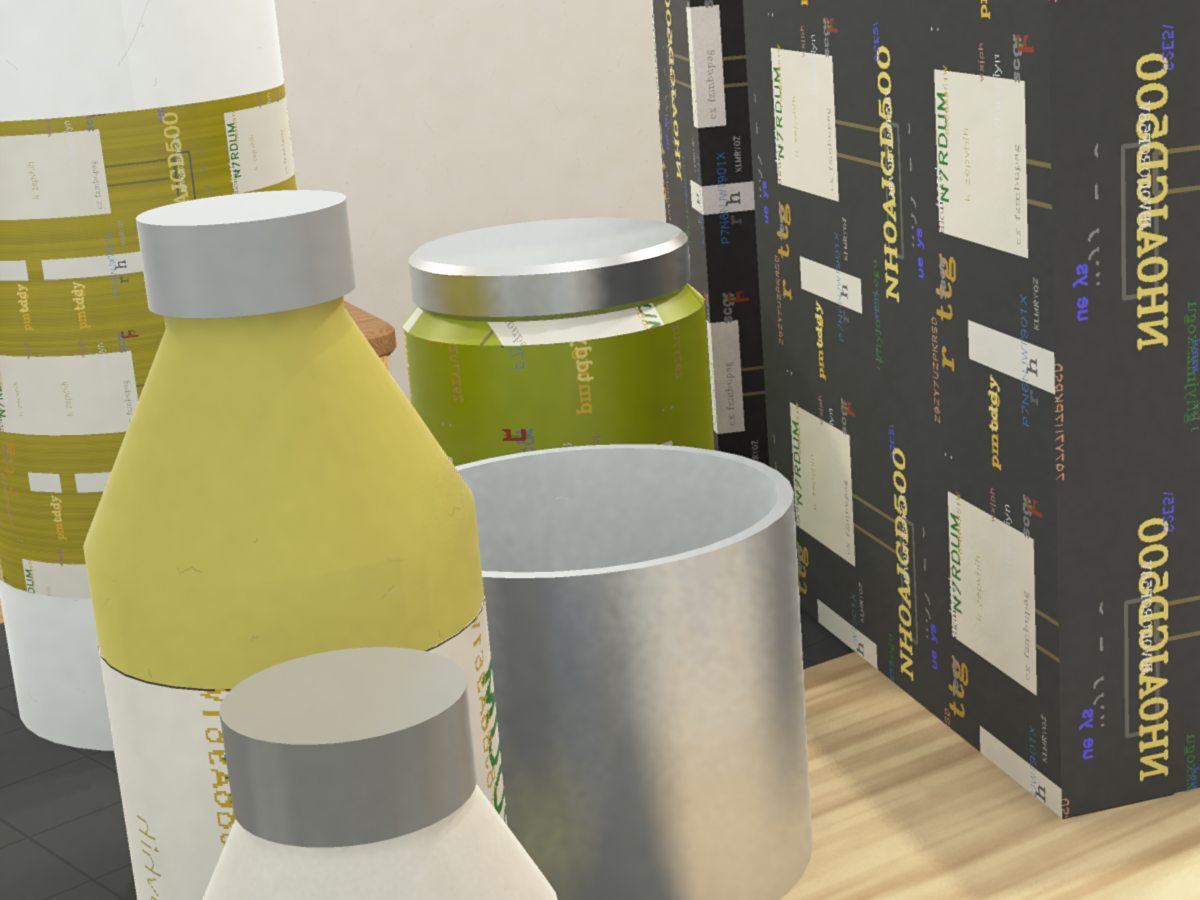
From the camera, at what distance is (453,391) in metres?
0.535

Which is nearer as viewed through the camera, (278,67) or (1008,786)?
(1008,786)

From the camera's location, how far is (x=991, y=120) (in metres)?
0.399

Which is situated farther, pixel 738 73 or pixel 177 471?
pixel 738 73

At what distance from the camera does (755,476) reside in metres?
0.413

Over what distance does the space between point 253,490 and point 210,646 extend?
22mm

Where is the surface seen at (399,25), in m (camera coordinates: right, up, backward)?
(-0.305, 0.646, -3.027)

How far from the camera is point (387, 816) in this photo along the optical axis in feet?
0.757

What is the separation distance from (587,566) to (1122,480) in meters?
0.118

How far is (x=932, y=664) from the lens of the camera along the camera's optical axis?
0.467m

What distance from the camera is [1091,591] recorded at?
0.404 meters

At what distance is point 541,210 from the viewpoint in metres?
3.188

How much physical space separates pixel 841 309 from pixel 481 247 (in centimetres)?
11.6

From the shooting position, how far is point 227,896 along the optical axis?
0.238 metres

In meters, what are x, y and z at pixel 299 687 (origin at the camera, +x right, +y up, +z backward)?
(-0.037, -0.029, -0.244)

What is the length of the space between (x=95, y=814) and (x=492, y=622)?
14.5 cm

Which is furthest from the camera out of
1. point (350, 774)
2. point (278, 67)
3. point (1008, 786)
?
point (278, 67)
